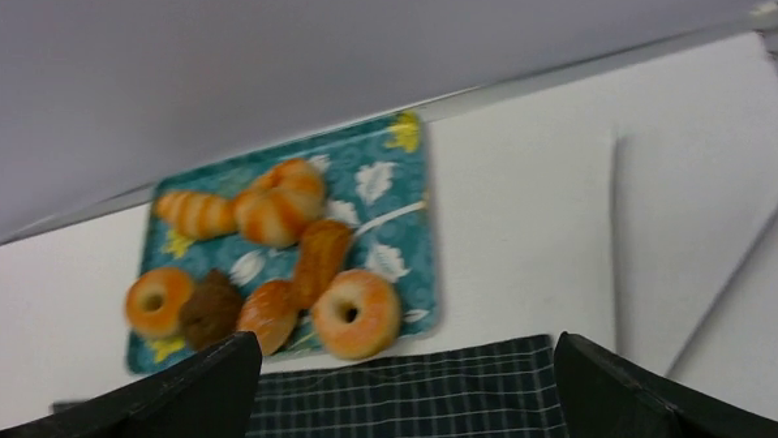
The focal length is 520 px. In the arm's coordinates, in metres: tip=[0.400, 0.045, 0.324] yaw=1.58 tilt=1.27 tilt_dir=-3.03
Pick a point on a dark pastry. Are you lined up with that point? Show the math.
Dark pastry: at (209, 314)
Spot straight below the gripper: (531, 436)
Offset right in the image ~ -0.306 m
Offset up in the image ~ 0.124 m
Image right, in the arm's axes = (cos(yaw), sin(yaw)) = (cos(1.58), sin(1.58)) = (-0.009, 1.000)
Image up, in the arm's axes = (-sin(yaw), cos(yaw)) = (-1.000, -0.009)
Move = offset right * image right + offset up * image up = -0.306 * (-0.009, 1.000) + 0.124 * (-1.000, -0.009) = (-0.121, -0.307) m
Goal = tip + move = (0.400, 0.045) + (-0.121, -0.307) = (0.279, -0.262) m
Distance to move = sqrt((-0.121)**2 + (-0.307)**2) = 0.330 m
Lined up (within 0.02 m)? 0.330 >= 0.02, so no
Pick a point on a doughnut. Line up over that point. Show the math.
Doughnut: at (357, 314)
Spot straight below the gripper: (531, 436)
Offset right in the image ~ -0.152 m
Offset up in the image ~ 0.115 m
Image right, in the arm's axes = (cos(yaw), sin(yaw)) = (cos(1.58), sin(1.58)) = (-0.009, 1.000)
Image up, in the arm's axes = (-sin(yaw), cos(yaw)) = (-1.000, -0.009)
Move = offset right * image right + offset up * image up = -0.152 * (-0.009, 1.000) + 0.115 * (-1.000, -0.009) = (-0.114, -0.153) m
Goal = tip + move = (0.400, 0.045) + (-0.114, -0.153) = (0.286, -0.108) m
Distance to move = sqrt((-0.114)**2 + (-0.153)**2) = 0.191 m
Lined up to begin with (within 0.02 m)? 0.191 >= 0.02, so no
